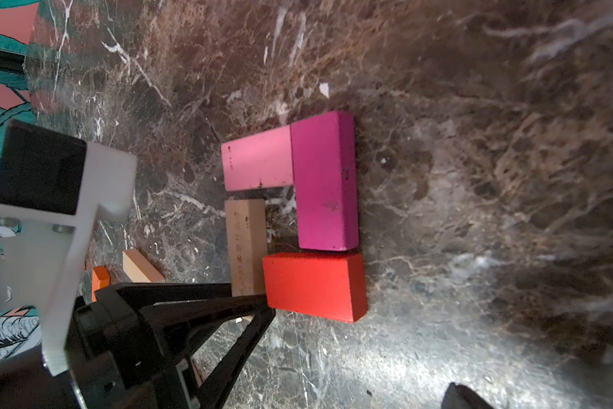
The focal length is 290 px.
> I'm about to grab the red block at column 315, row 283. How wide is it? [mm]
approx. 31 mm
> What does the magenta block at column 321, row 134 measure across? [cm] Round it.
approx. 3 cm
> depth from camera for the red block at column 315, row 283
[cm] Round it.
approx. 15 cm
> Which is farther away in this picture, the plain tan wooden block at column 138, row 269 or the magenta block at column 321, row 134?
the plain tan wooden block
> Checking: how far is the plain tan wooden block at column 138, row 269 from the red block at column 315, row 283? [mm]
approx. 241 mm
